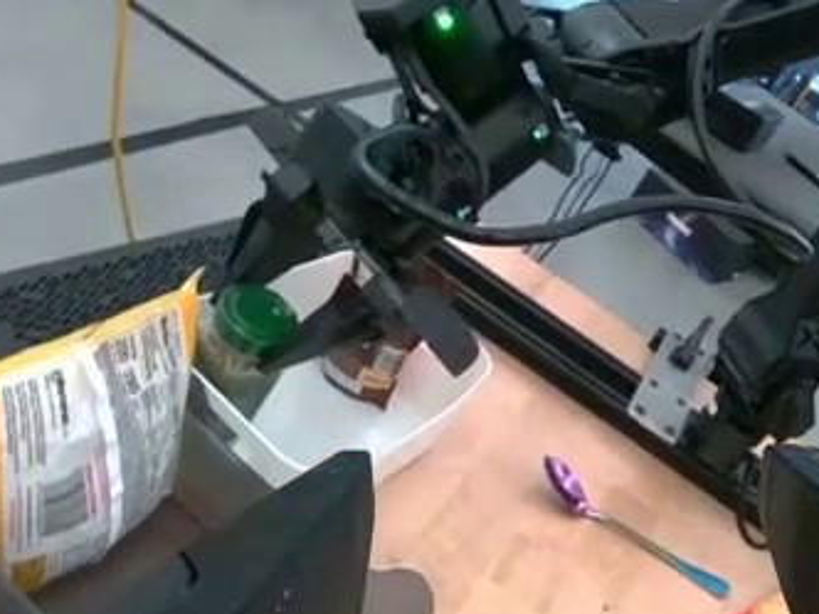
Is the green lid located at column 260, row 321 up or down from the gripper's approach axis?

down

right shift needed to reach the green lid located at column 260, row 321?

no

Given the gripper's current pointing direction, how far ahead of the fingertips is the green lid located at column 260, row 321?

about 30.6 cm

